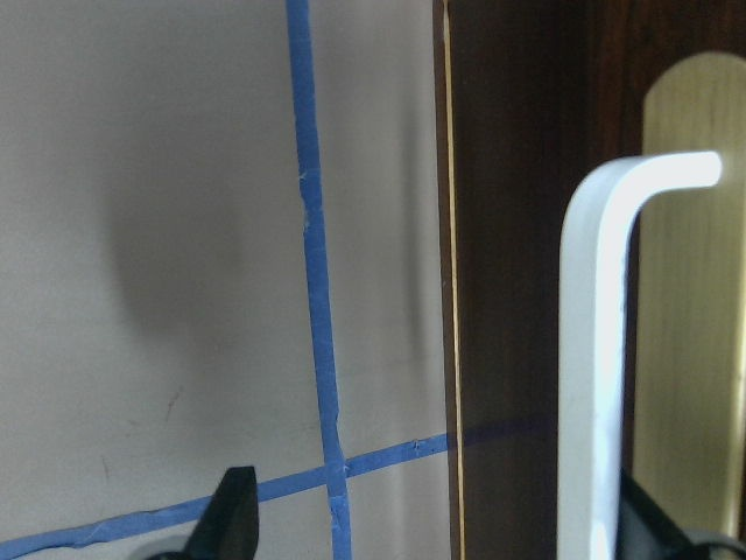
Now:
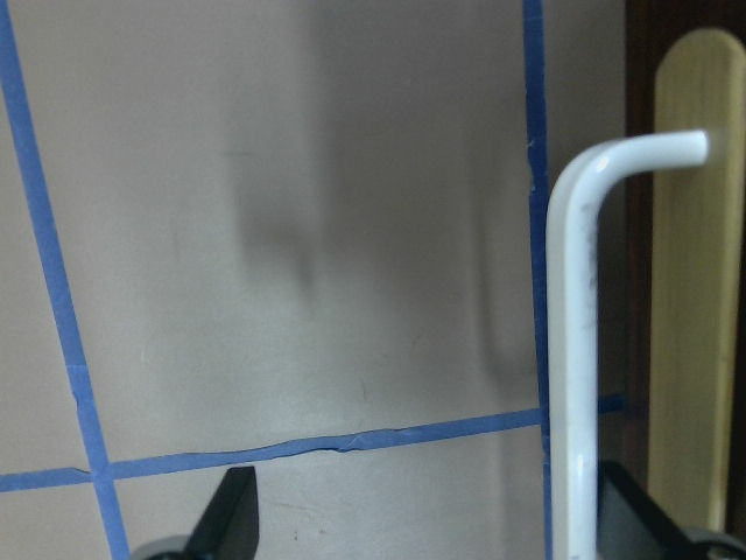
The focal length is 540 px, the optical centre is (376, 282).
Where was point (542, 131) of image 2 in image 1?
[315, 162]
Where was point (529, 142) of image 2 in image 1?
[301, 174]
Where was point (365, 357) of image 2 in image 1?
[106, 427]
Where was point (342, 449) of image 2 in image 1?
[79, 544]
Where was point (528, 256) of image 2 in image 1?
[305, 299]
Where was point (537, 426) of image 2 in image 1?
[323, 486]
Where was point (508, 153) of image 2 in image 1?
[278, 185]
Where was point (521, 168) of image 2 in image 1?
[293, 202]
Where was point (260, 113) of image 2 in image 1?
out of view
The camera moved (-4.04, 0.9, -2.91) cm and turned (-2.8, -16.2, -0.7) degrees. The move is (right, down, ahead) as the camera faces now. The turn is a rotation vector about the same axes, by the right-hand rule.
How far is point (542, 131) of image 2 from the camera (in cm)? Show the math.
Same point in image 1: (315, 162)
Lens distortion: small
Without the rotation = (315, 162) rotated by (2.8, 16.2, 0.7) degrees = (471, 133)
Shift in x = 471 - 542 = -71 px
Pixels from centre = 471 - 376 = 95 px
Depth = (focal length · move right - pixels from centre · move ahead) / shift = (540 · (-4.04) - 95 · (-2.91)) / (-71) = (-2181.6 - (-276.45)) / (-71) = -1905.15 / (-71) = 26.8 cm
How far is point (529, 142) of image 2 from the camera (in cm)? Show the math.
Same point in image 1: (301, 174)
Lens distortion: small
Without the rotation = (301, 174) rotated by (2.8, 16.2, 0.7) degrees = (456, 146)
Shift in x = 456 - 529 = -73 px
Pixels from centre = 456 - 376 = 80 px
Depth = (focal length · move right - pixels from centre · move ahead) / shift = (540 · (-4.04) - 80 · (-2.91)) / (-73) = (-2181.6 - (-232.8)) / (-73) = -1948.8 / (-73) = 26.7 cm
